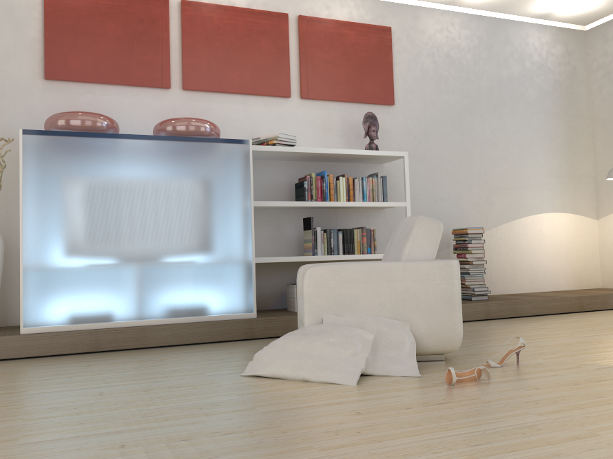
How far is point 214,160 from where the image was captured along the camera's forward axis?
4663 millimetres

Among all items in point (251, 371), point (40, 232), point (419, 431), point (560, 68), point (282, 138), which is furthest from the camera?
point (560, 68)

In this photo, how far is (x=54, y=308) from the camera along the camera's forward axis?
4.16 metres

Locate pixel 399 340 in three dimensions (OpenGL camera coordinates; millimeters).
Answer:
(504, -599, -3319)

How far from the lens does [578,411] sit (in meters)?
2.35

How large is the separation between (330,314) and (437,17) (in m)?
4.21

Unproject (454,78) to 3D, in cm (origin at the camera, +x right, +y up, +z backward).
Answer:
(156, 159, -644)

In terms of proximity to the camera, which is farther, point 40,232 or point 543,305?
point 543,305

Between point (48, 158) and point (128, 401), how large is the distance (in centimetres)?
217

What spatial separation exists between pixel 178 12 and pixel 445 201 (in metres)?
3.18

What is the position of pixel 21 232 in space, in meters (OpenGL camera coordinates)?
(-1.93, -0.02, -4.10)

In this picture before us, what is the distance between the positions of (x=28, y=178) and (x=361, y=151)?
2740 millimetres

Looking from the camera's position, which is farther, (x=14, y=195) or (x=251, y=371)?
(x=14, y=195)

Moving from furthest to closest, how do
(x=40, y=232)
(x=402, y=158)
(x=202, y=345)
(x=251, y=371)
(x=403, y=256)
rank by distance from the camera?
(x=402, y=158) → (x=202, y=345) → (x=40, y=232) → (x=403, y=256) → (x=251, y=371)

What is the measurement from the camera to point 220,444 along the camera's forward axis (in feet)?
6.76

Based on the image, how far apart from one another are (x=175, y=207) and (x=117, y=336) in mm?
1010

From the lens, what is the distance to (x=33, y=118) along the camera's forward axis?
480 cm

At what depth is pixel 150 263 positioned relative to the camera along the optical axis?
4.43 m

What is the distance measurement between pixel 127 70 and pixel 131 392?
3.09m

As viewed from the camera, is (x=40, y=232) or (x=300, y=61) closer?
(x=40, y=232)

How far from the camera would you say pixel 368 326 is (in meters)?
3.33

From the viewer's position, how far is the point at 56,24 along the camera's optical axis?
487 centimetres

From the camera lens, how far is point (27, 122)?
4777 millimetres
